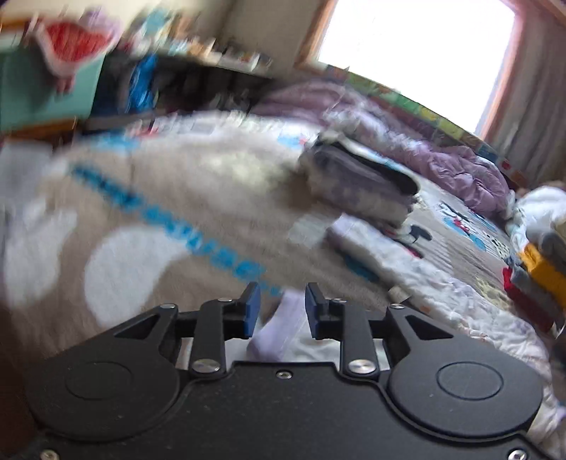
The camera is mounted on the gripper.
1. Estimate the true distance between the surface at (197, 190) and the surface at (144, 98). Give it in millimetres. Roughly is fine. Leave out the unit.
957
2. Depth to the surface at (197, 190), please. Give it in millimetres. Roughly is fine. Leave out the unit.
348
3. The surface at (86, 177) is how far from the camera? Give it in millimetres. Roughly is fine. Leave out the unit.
280
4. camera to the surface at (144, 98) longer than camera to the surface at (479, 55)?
no
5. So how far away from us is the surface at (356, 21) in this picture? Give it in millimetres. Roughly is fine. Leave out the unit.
1416
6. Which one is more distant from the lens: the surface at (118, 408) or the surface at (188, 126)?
surface at (188, 126)
